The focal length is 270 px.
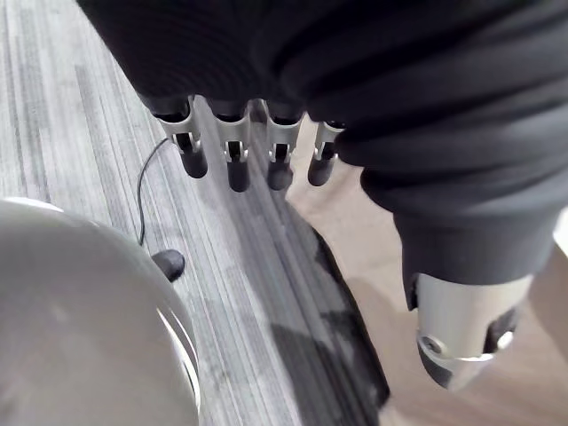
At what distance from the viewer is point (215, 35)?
61mm

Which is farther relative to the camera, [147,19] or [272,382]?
[272,382]

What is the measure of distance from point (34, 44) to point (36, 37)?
0.024 m

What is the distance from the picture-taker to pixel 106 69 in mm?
672

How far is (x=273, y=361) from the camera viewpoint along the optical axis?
1.816ft

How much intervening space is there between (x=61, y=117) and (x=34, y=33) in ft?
0.899

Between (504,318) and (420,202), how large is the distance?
0.038 m

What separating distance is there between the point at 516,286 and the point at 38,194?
2.487ft

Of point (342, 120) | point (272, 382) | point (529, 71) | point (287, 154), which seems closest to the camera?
point (529, 71)

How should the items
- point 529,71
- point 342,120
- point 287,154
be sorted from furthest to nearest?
point 287,154 > point 342,120 > point 529,71

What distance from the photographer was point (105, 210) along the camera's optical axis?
571 mm

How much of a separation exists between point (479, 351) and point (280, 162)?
13.4 centimetres

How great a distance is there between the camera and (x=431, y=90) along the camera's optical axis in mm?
46

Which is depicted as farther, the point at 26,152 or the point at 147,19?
the point at 26,152

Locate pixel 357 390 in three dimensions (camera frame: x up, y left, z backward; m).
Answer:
(-0.355, -0.140, -0.569)

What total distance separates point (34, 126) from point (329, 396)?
2.862ft

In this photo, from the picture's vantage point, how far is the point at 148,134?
2.112 feet

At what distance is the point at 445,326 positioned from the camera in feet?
0.236

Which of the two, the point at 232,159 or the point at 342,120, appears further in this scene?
the point at 232,159

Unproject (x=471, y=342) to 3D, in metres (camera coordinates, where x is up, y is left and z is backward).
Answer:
(-0.032, -0.048, -0.071)

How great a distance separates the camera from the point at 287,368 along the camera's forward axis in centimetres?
55.5

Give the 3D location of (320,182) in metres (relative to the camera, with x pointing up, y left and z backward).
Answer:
(0.026, -0.020, -0.176)

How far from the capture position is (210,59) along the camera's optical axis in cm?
6.9
